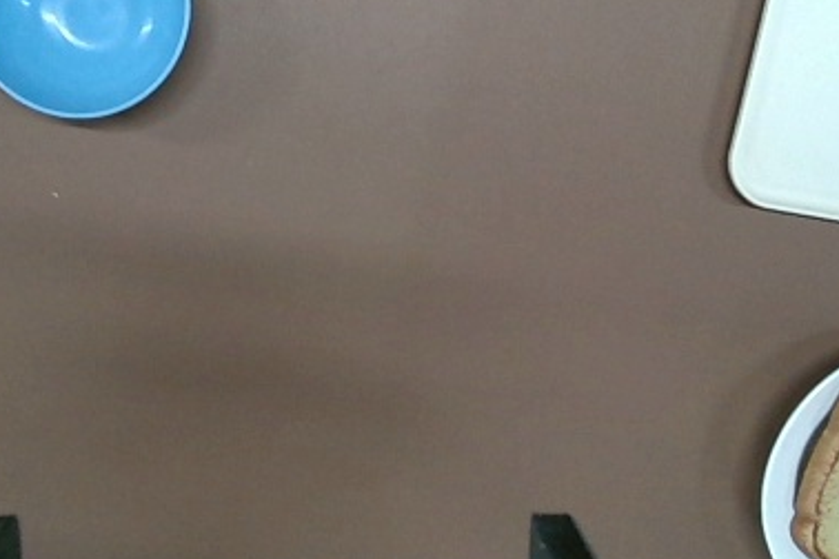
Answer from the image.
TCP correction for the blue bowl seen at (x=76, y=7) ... left 15.2 centimeters, then up 15.4 centimeters
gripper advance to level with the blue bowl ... 38.8 centimeters
